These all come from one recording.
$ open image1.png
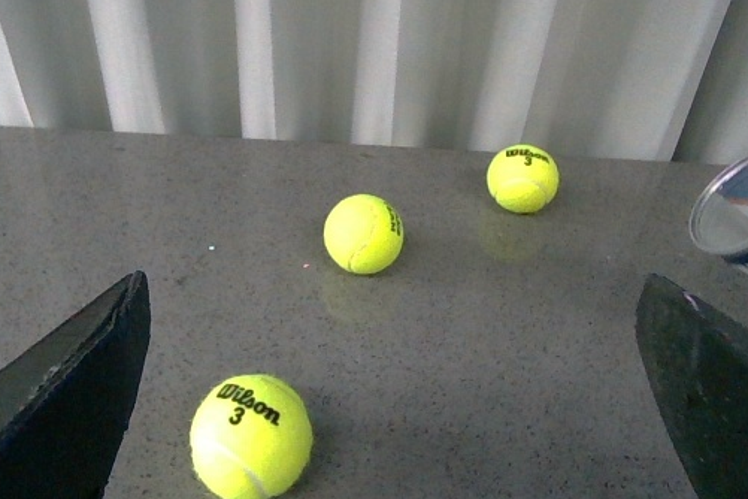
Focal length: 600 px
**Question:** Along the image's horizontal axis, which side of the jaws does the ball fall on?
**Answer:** left

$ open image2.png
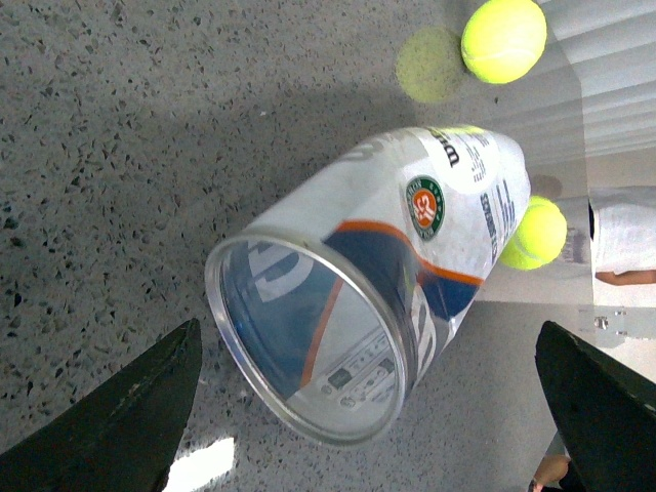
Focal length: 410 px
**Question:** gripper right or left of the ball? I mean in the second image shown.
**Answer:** left

